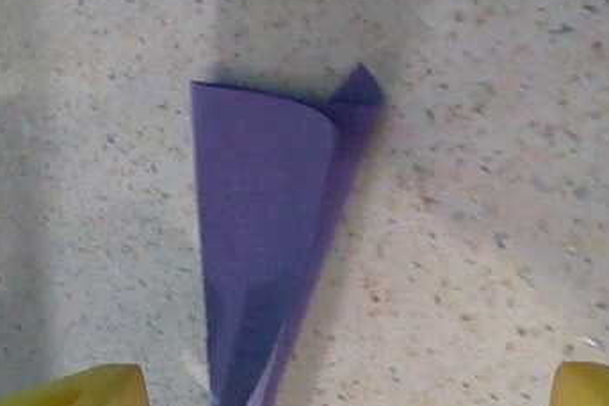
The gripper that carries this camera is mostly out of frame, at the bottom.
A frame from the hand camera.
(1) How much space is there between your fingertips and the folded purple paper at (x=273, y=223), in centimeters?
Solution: approximately 14.1 cm
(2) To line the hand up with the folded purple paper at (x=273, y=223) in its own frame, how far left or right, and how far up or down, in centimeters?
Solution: left: 2.3 cm, then down: 5.5 cm
